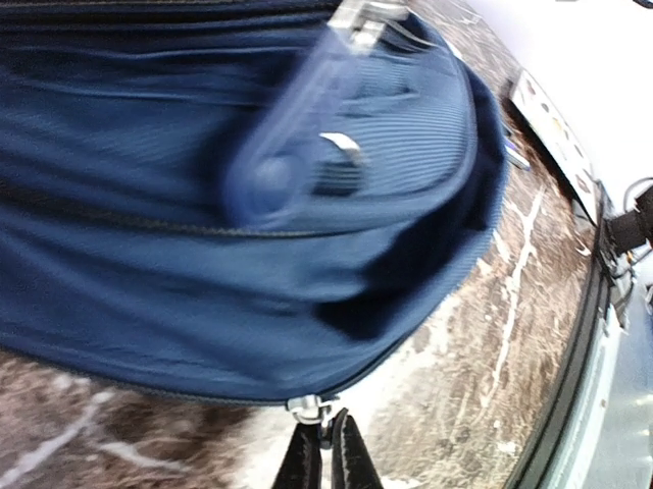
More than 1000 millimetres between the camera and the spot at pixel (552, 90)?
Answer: Nope.
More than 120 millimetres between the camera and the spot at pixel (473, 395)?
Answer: Yep.
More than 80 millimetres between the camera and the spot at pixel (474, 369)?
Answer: Yep.
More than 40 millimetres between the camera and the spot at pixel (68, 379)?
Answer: Yep.
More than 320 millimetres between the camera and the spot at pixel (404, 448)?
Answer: Nope.
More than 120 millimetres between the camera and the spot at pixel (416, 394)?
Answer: Yep.
